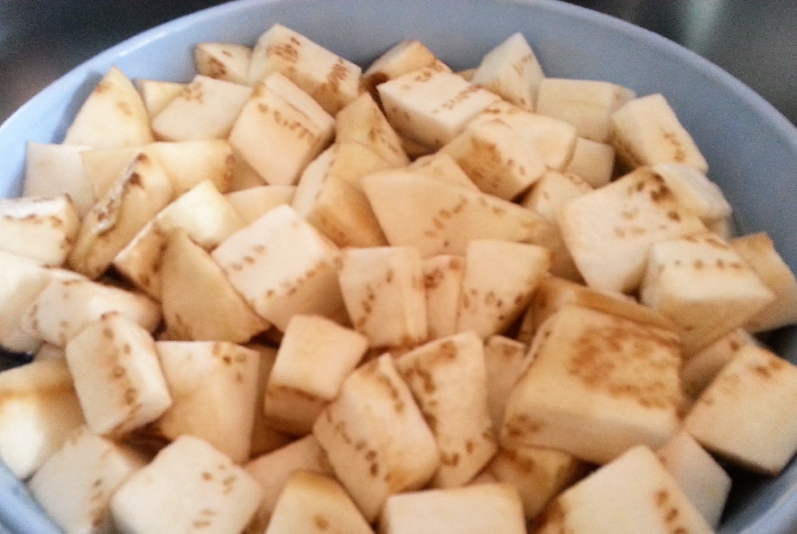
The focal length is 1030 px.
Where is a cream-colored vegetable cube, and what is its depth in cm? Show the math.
Location: (446, 215)
Edge pixels: (368, 198), (551, 233)
Size in pixels = √((551 − 368)² + (233 − 198)²) = 186 px
Real size ≈ 3.7 cm
Depth = focal length × real size ÷ size in pixels = 1030 × 3.7 ÷ 186 = 20.5 cm
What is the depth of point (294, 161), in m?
0.23
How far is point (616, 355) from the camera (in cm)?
18.2
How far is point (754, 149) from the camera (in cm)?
22.0
